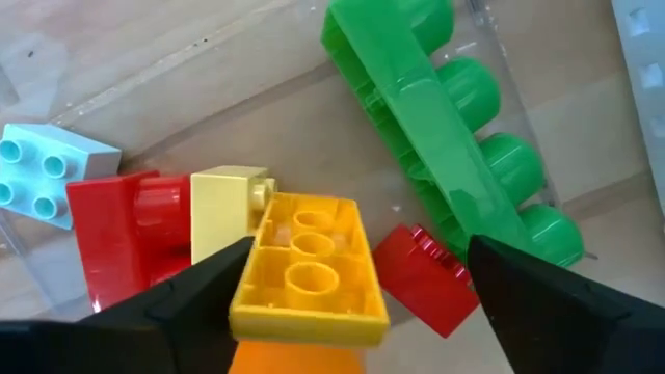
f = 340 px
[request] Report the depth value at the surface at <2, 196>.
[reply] About 0.12m from the camera.
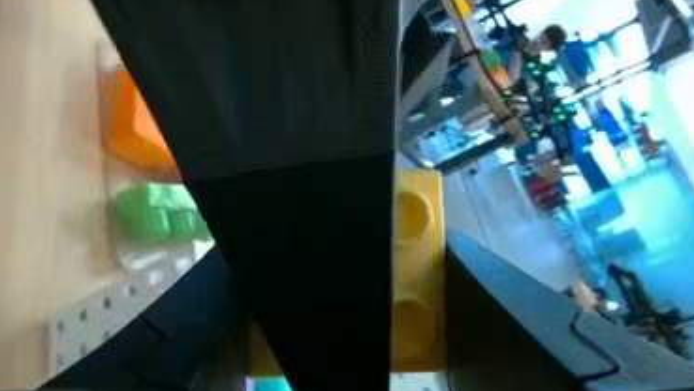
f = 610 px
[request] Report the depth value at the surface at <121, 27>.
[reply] About 0.08m from the camera.
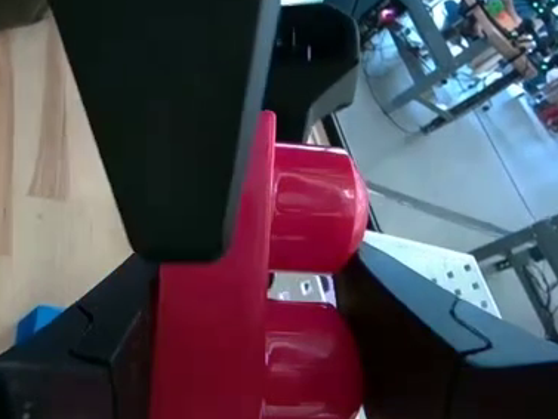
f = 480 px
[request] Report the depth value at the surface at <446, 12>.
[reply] About 3.77m from the camera.
